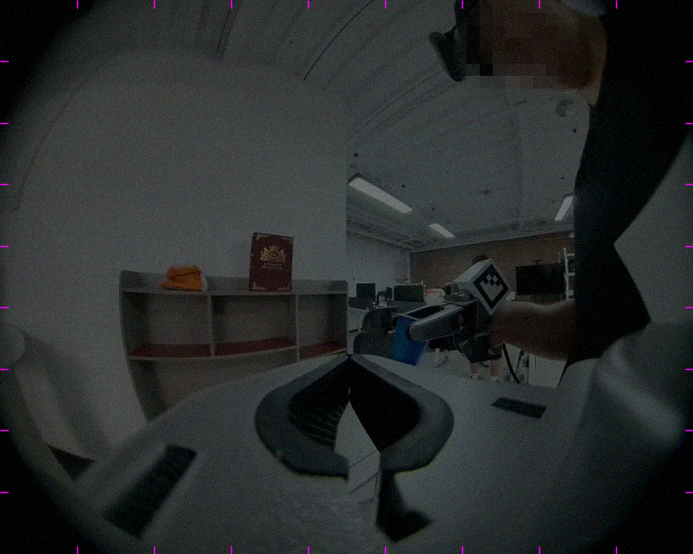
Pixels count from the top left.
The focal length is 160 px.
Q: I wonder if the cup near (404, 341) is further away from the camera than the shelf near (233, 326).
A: nope
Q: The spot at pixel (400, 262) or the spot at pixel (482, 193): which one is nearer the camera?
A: the spot at pixel (482, 193)
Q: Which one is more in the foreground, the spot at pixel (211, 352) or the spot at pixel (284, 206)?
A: the spot at pixel (211, 352)
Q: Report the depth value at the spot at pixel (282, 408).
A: 0.052 m
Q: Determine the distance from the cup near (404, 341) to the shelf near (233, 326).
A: 0.650 m
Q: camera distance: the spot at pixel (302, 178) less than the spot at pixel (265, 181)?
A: nope
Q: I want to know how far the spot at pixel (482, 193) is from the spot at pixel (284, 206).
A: 3.394 m
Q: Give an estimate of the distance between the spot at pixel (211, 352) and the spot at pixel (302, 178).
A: 0.888 m
